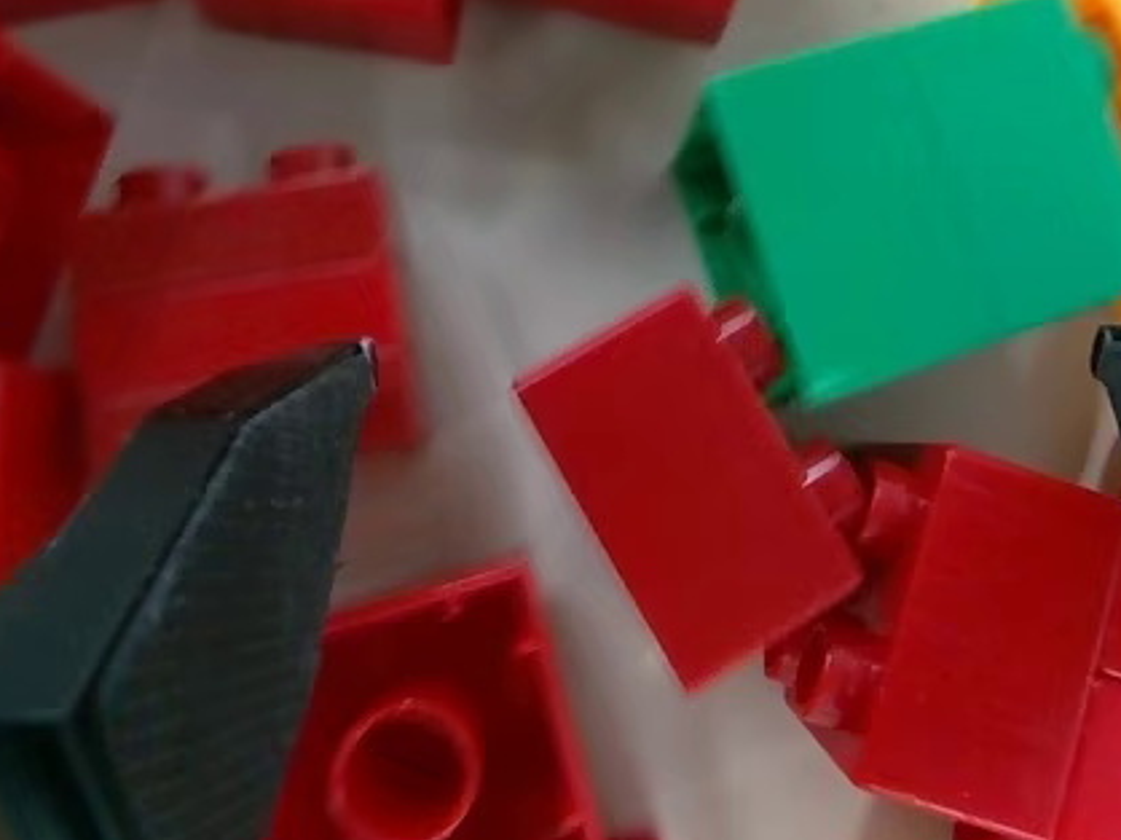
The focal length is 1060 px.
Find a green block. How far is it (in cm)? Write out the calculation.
Location: (923, 191)
Edge pixels: (705, 265), (1113, 116)
Span in the image = √((1113 − 705)² + (265 − 116)²) = 434 px
Physical span ≈ 4.4 cm
Distance = focal length × physical span / span in the image = 1060 × 4.4 / 434 = 10.7 cm
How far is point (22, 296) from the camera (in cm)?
10.3
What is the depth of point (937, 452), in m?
0.10
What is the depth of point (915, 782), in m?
0.10
